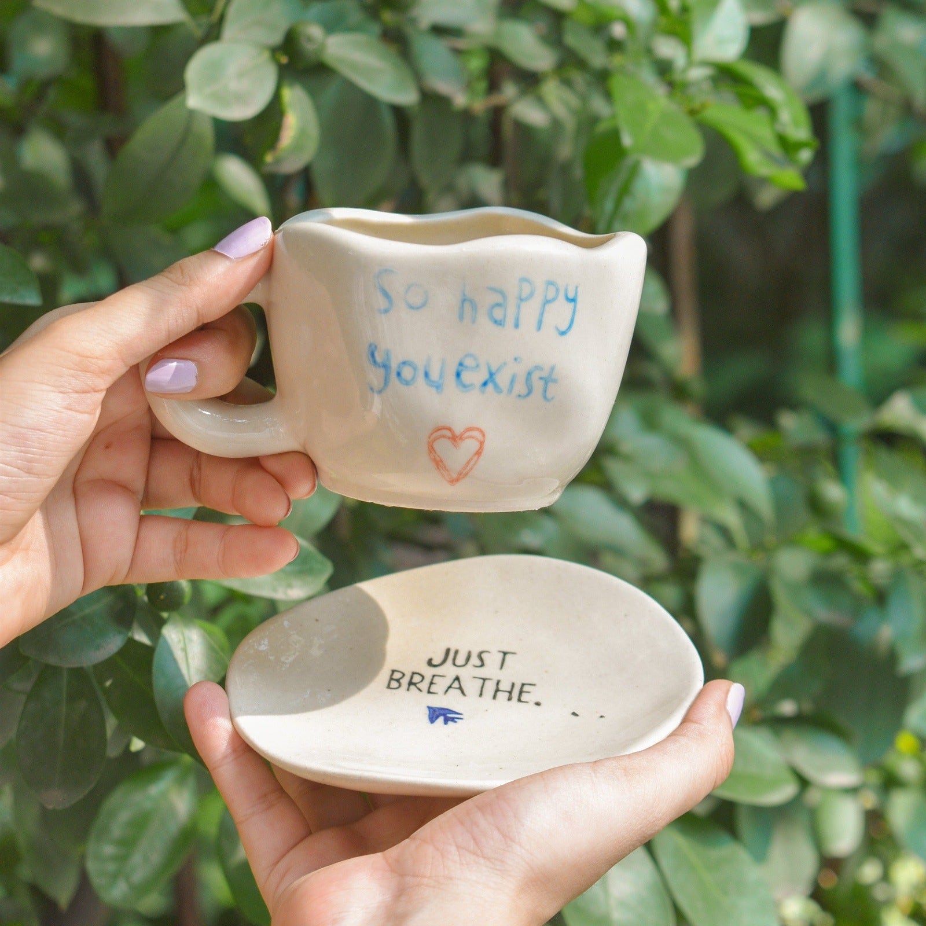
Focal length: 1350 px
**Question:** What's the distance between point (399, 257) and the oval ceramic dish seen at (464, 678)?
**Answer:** 138 millimetres

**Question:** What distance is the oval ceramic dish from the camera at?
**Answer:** 389 millimetres

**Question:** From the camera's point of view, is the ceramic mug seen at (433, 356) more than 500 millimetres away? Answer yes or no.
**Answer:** no

